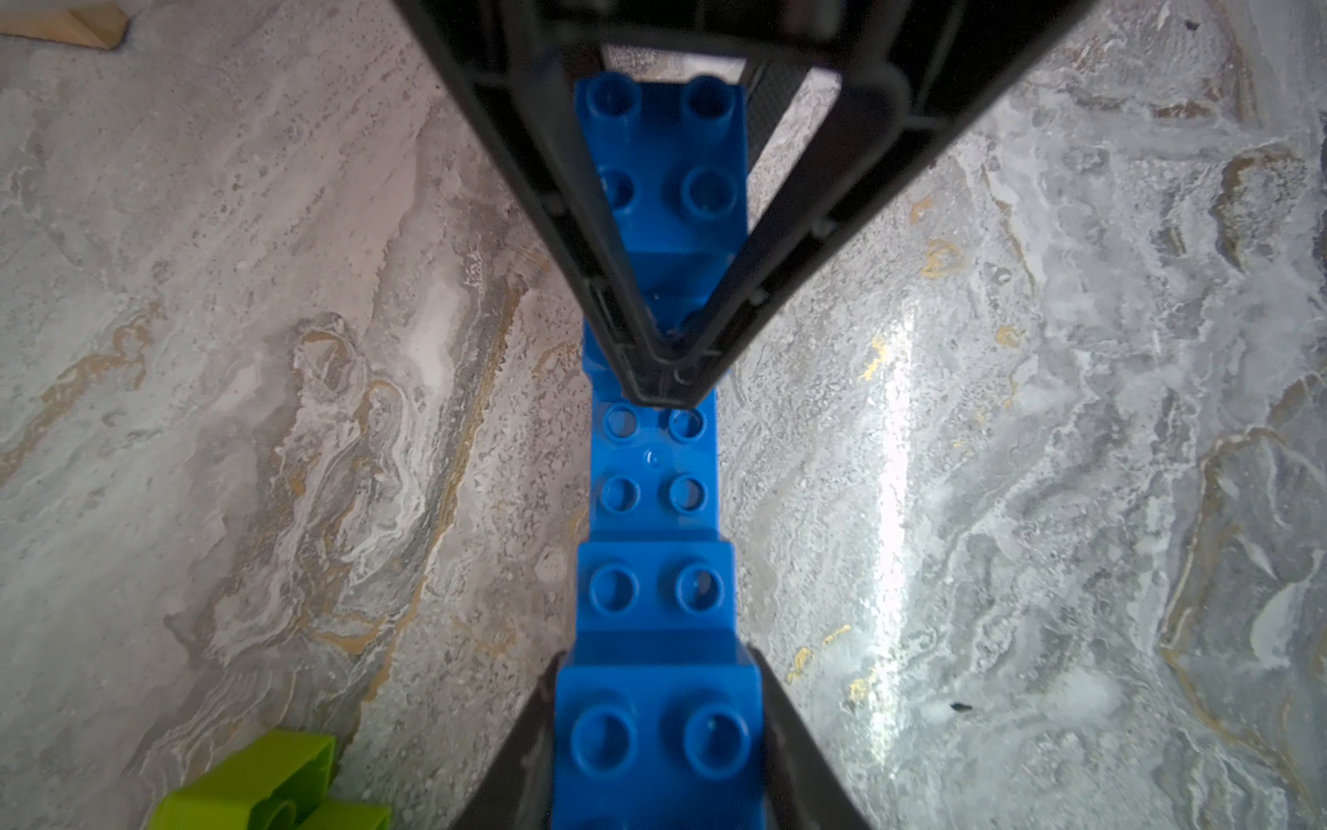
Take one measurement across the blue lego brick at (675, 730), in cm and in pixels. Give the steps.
True size ≈ 3.1 cm
Edge pixels: (555, 730), (761, 730)
Apparent size = 761 - 555 = 206 px
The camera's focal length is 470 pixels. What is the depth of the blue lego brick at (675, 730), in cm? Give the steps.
Depth = focal length × true size / apparent size = 470 × 3.1 / 206 = 7.1 cm
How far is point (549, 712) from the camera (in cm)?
7.6
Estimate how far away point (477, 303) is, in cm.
15.9
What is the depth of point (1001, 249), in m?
0.169
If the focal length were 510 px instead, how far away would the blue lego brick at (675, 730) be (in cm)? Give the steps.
Depth = focal length × true size / apparent size = 510 × 3.1 / 206 = 7.7 cm
